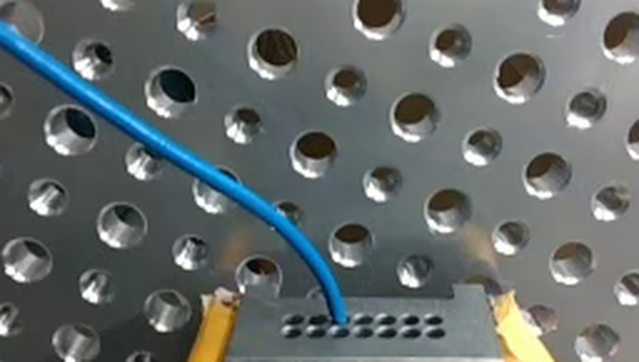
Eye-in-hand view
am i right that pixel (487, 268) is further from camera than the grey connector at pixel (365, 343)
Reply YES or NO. YES.
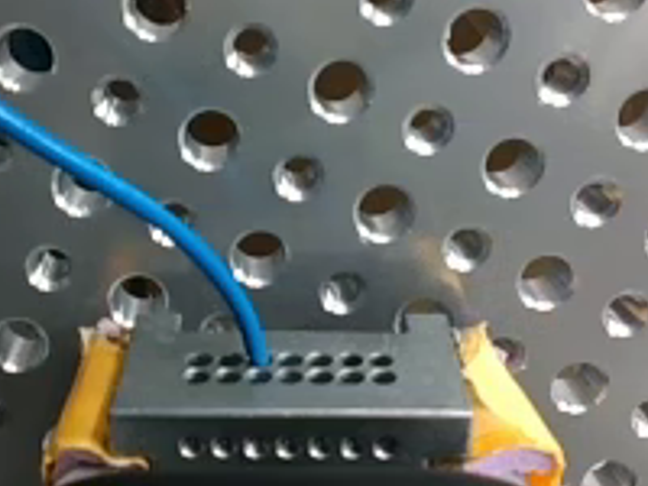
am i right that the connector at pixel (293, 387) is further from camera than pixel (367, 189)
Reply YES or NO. NO.
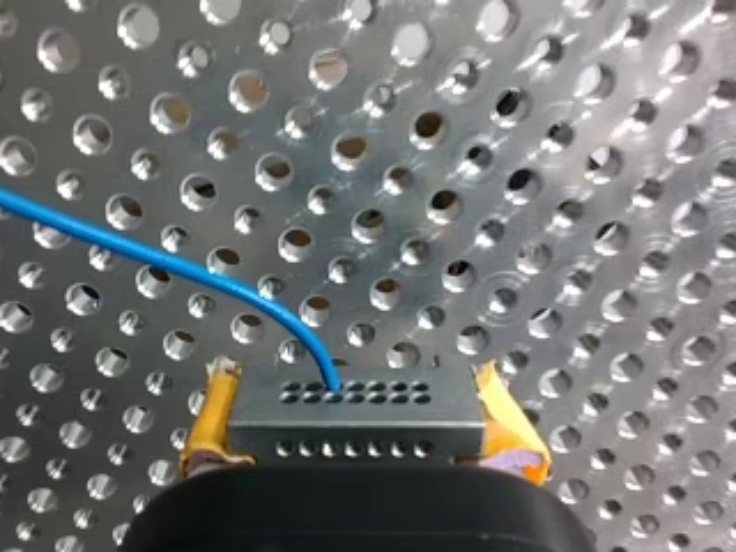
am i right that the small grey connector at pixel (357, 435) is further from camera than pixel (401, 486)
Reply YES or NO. YES.
